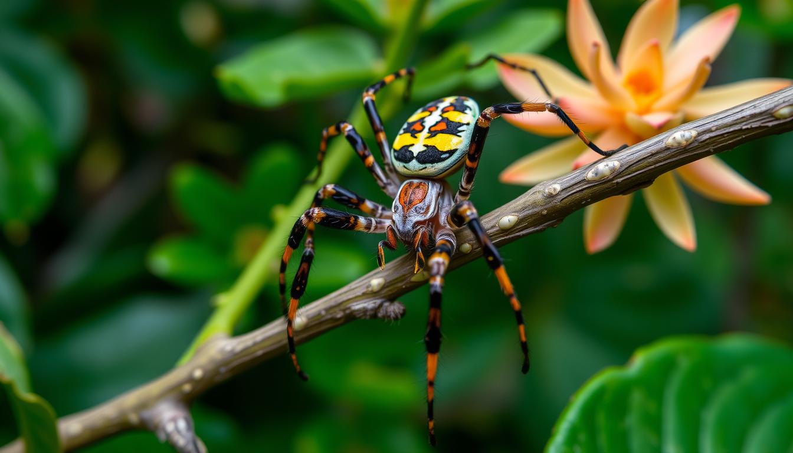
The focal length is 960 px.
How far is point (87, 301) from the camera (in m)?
0.219
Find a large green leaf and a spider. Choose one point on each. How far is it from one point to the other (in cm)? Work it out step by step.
Large green leaf: pixel (300, 66), depth ≈ 18.0 cm
Spider: pixel (418, 200), depth ≈ 16.7 cm
Offset in the image plane ≈ 3.4 cm
Depth offset = 18.0 - 16.7 = 1.3 cm
Distance = √(offset in the image plane² + depth offset²) = √(3.4² + 1.3²) = 3.6 cm
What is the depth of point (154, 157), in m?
0.258
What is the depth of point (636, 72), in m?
0.145
